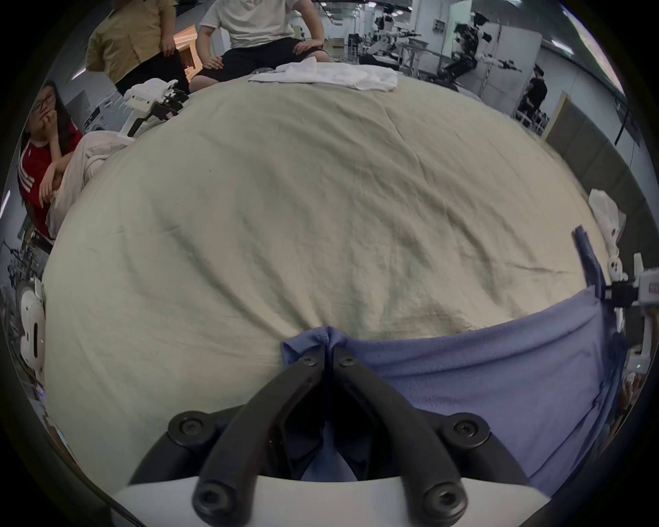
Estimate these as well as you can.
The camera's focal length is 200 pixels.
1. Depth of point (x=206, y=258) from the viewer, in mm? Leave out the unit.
131
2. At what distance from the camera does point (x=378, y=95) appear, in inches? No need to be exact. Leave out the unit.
12
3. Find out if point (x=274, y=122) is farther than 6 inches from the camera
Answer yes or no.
yes
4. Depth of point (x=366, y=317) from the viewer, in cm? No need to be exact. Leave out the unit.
11
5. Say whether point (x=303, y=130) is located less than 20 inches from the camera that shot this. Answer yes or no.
yes
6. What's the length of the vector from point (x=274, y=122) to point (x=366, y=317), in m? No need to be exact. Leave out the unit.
0.28
